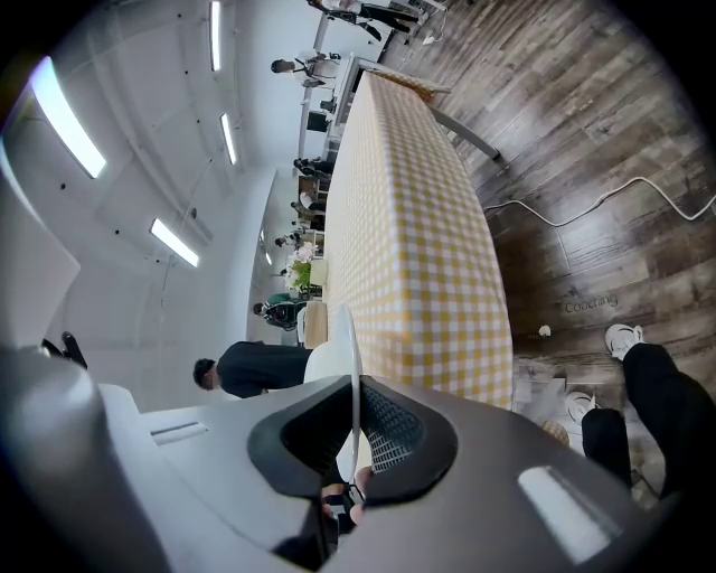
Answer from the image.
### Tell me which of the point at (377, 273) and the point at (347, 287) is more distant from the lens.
point at (347, 287)

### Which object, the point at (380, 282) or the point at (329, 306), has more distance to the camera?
point at (329, 306)

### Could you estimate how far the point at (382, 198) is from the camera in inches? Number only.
8.3

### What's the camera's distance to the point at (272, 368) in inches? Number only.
41.9

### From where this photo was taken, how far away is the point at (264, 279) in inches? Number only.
173.6

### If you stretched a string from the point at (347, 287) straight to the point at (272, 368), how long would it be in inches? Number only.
41.8

